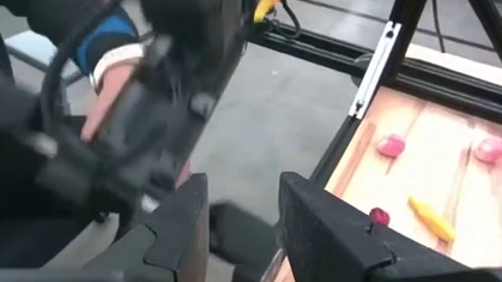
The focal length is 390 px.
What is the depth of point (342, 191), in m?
0.46
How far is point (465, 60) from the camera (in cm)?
69.5
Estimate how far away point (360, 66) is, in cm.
64.1
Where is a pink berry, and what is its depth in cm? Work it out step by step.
Pixel: (489, 151)
Edges: (481, 159), (501, 139)
Size in pixels = sqrt((501 - 481)^2 + (159 - 139)^2) = 28 px
Actual size: about 3.8 cm
Distance = focal length * actual size / size in pixels = 390 * 3.8 / 28 = 52.9 cm
